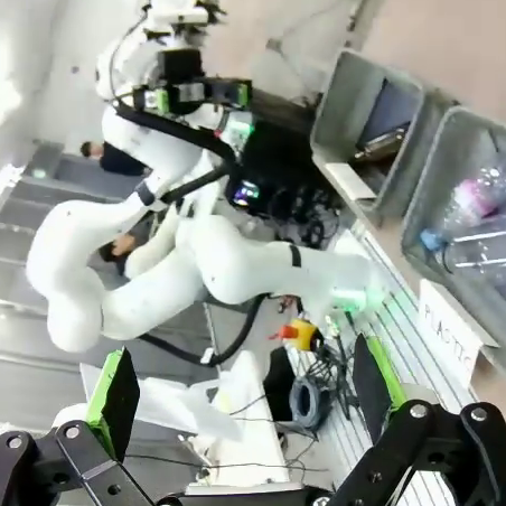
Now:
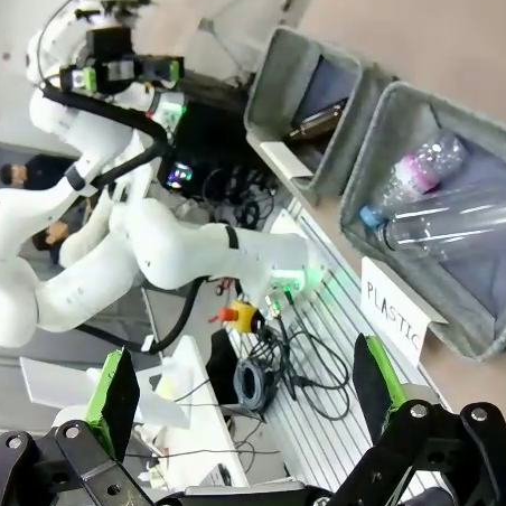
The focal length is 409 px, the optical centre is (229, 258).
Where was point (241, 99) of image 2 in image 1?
[308, 118]
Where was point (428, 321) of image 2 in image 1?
[480, 344]
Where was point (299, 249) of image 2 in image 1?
[361, 269]
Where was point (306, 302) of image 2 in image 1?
[365, 323]
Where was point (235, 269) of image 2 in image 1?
[297, 287]
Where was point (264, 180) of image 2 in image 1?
[330, 200]
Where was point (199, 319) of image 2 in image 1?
[260, 336]
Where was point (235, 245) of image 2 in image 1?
[298, 264]
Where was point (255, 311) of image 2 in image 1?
[315, 330]
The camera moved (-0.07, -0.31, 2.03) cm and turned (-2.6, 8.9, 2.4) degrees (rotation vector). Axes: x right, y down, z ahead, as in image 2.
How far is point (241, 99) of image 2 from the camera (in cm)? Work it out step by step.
Match in image 1: (308, 118)
Lens distortion: too large to triangulate
Estimated depth ≈ 202.4 cm
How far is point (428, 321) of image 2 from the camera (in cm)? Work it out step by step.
Match in image 1: (480, 344)
Lens distortion: too large to triangulate
Estimated depth ≈ 40.0 cm
